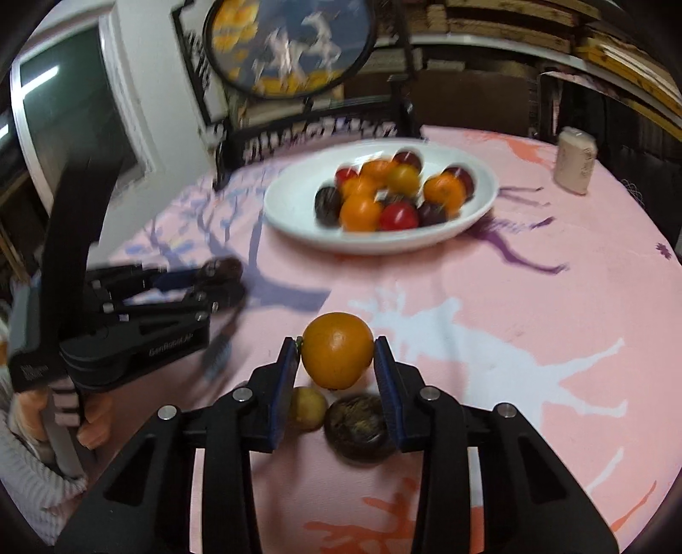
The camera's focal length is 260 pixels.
Estimate the camera's range to the orange near (338,350). In cm, please. No need to be exact. 11 centimetres.
How far away does the spot at (489,134) sit from the point where this was shot (cm)? No need to be exact. 43 centimetres.
Estimate the distance from the camera to the spot at (310,442). In cm, please. No need to be exact. 12 centimetres.
The spot at (410,171) and the spot at (401,88): which one is nearer to the camera? The spot at (410,171).
Is the spot at (143,124) at less than 200 centimetres from the camera? Return a boolean. True
Need depth of the spot at (406,79) from the camera. In cm, please. No need to be exact. 35 centimetres.
Judge whether the spot at (165,367) lies more than 8 centimetres away from the camera. Return a boolean. True
